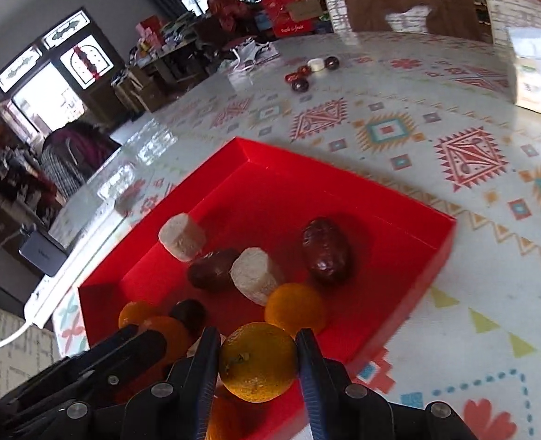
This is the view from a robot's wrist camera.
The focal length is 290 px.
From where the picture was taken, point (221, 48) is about two hundred ninety-eight centimetres away.
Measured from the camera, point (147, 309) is nineteen centimetres away.
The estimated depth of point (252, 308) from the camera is nineteen centimetres.
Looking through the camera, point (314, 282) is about nineteen centimetres away.
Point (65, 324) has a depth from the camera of twenty-seven centimetres.
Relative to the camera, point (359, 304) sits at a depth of sixteen centimetres.
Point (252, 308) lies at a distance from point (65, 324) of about twenty-six centimetres.
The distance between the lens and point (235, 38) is three hundred centimetres.
